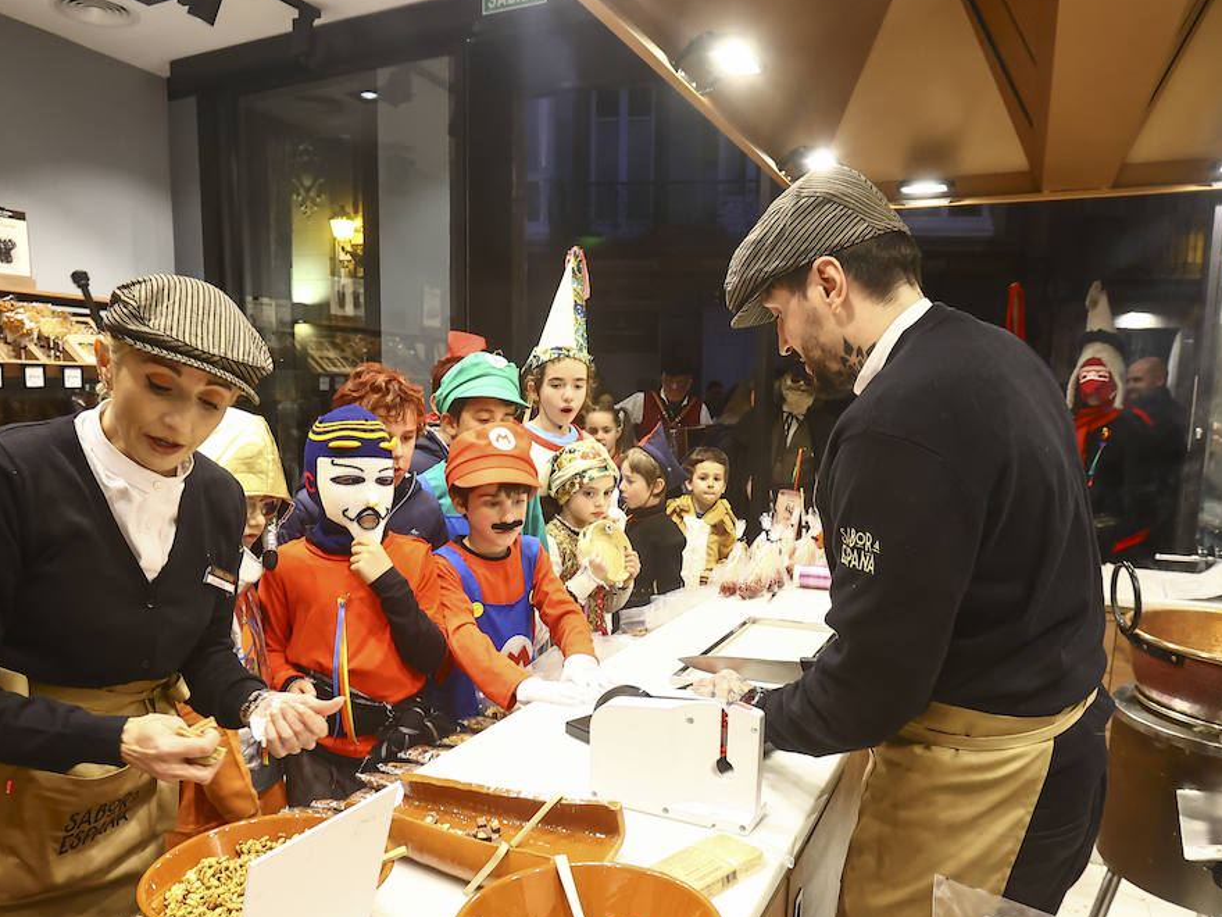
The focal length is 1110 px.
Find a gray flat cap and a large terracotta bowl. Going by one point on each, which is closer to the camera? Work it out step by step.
Gray flat cap: pixel (804, 235), depth ≈ 166.3 cm
Large terracotta bowl: pixel (603, 905), depth ≈ 135.0 cm
Comparison: 135.0 < 166.3
Answer: large terracotta bowl
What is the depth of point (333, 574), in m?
2.45
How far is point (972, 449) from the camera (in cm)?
153.1
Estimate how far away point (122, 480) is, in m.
1.62
